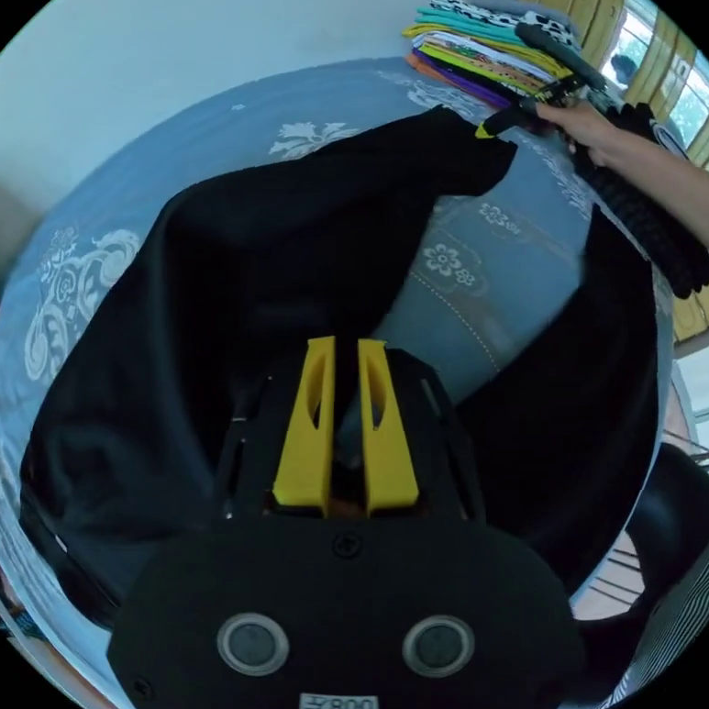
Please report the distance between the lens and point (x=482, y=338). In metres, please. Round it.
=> Approximately 0.25 m.
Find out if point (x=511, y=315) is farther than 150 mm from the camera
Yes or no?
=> Yes.
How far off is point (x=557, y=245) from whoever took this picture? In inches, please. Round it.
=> Approximately 12 in.
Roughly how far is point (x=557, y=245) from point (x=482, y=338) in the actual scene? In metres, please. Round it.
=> Approximately 0.24 m.
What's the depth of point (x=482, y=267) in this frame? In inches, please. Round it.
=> Approximately 11 in.
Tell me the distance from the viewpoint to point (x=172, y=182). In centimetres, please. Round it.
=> Approximately 28 cm.
